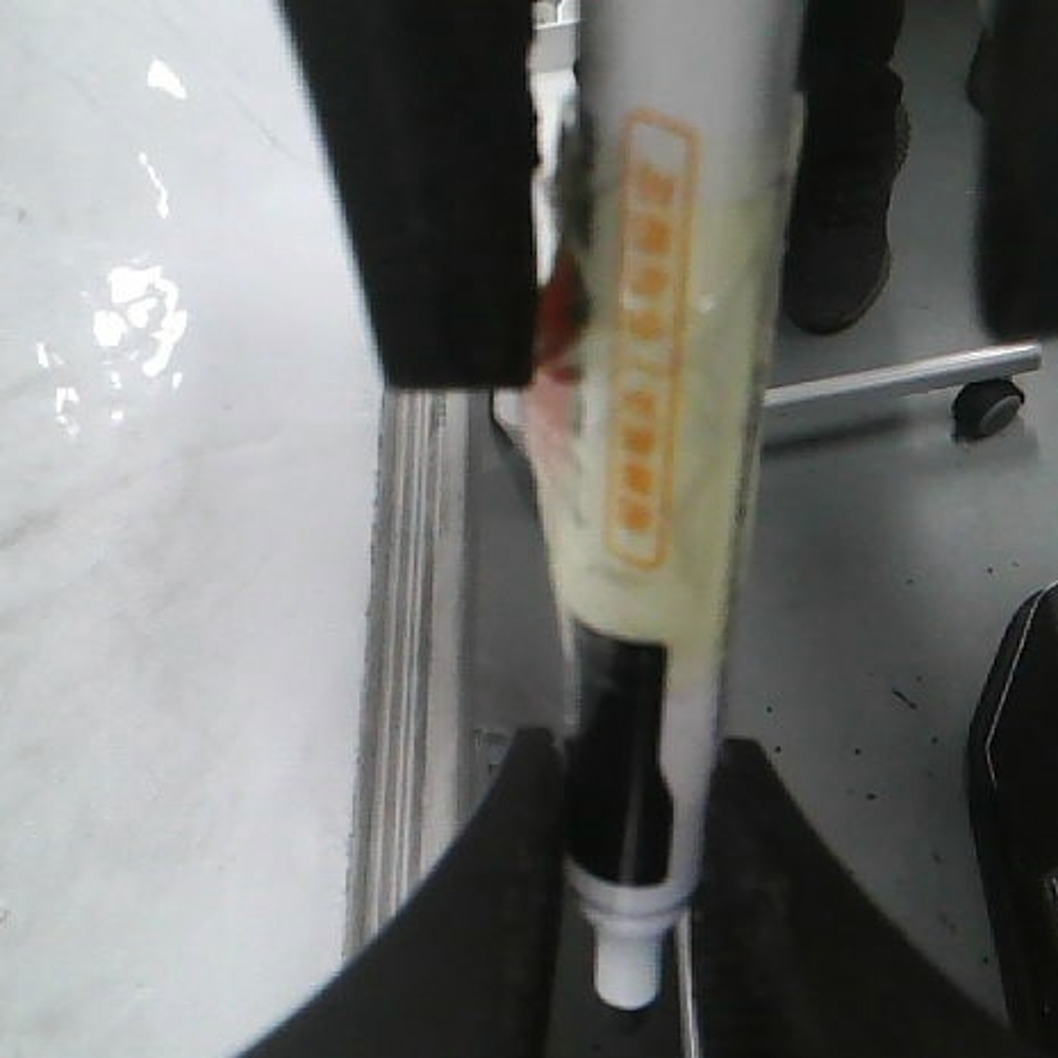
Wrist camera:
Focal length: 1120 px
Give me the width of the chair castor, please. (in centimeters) 7 centimeters
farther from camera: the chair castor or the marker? the chair castor
